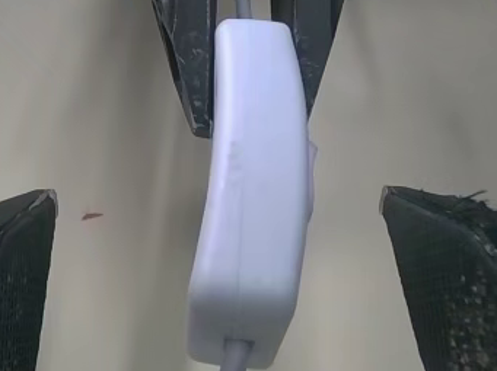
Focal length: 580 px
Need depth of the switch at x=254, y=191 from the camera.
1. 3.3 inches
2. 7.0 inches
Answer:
1
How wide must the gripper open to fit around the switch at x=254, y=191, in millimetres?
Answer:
15 millimetres
